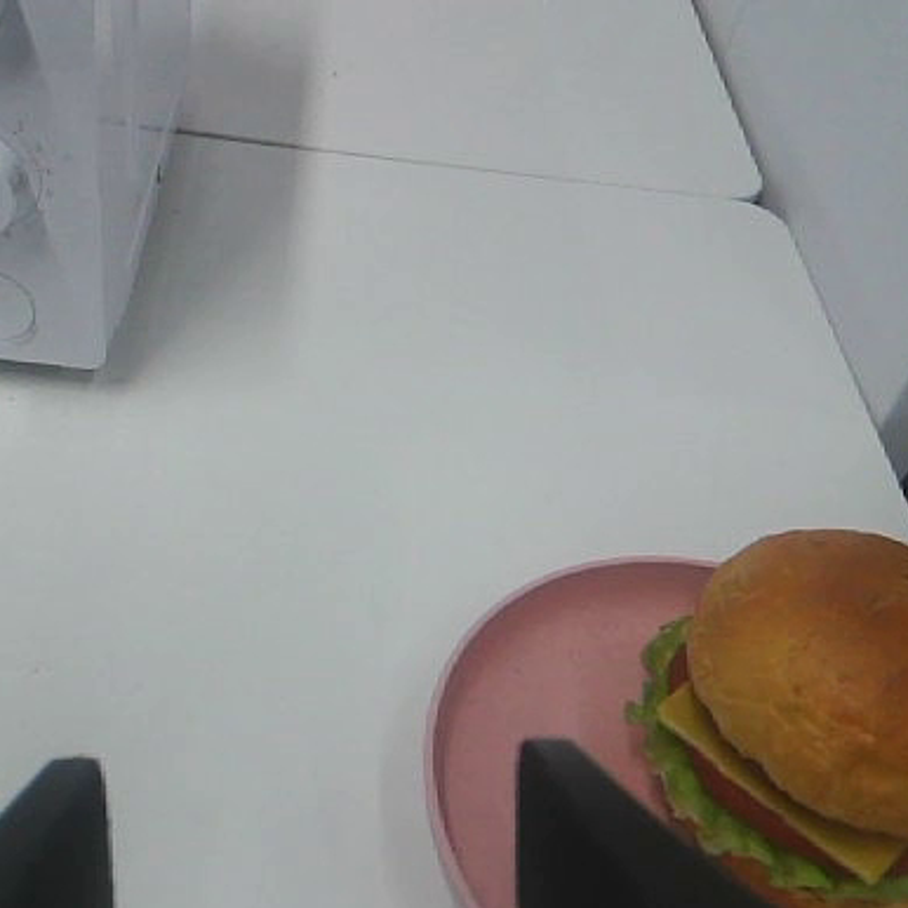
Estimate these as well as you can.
Prompt: Tell me which way, left or right, the TCP should go for the burger near (829, 709).
Response: right

Prompt: If you want to line up with the pink plate near (535, 723), is it a left or a right move?
Response: right

Prompt: Forward distance along the gripper's axis, fingertips to the pink plate near (535, 723) (inches)? A rough figure will do. Just the number.
Response: 10

